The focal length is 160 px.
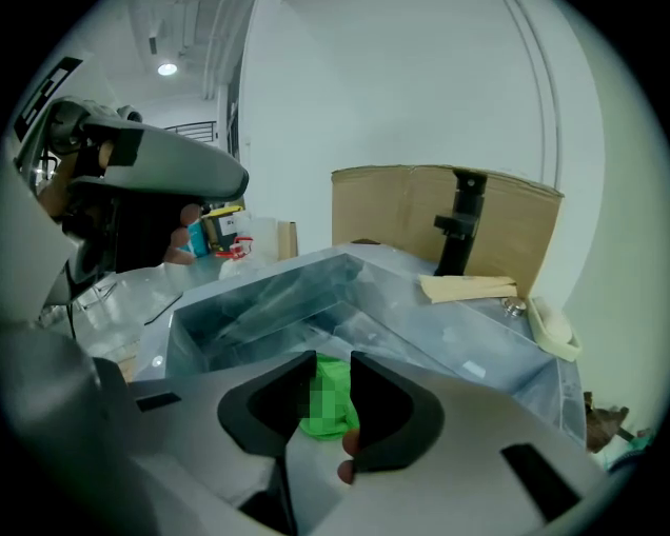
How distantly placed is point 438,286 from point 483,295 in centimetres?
8.5

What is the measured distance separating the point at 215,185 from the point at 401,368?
0.144 meters

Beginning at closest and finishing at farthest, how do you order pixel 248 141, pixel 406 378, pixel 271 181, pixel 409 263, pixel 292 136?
1. pixel 406 378
2. pixel 409 263
3. pixel 292 136
4. pixel 271 181
5. pixel 248 141

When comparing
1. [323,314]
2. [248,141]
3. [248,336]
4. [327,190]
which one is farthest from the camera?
[248,141]

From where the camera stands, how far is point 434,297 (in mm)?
195

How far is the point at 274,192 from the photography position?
0.997 m

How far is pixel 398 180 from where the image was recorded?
1.158 feet

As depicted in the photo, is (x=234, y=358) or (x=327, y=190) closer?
(x=234, y=358)

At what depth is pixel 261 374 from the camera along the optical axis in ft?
0.214

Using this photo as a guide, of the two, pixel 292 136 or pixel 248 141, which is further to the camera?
pixel 248 141

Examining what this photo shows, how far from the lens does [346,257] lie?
1.196 feet

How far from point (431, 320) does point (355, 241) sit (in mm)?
281

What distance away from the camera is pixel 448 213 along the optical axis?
0.284 metres

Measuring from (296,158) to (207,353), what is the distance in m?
0.843

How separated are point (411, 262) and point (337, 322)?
0.208 m

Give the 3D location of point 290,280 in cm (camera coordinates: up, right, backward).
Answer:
(-2.4, -8.4, -28.9)

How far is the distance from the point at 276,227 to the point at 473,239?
103.0 cm

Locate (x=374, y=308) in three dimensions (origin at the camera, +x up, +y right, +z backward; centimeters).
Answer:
(-8.9, 8.8, -34.2)

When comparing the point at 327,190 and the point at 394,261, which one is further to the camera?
the point at 327,190

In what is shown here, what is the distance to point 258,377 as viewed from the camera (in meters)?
0.062

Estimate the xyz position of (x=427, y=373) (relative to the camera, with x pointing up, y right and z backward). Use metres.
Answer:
(-0.055, 0.048, -0.066)

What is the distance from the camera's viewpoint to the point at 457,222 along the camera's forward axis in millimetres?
121

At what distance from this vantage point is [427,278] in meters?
0.214
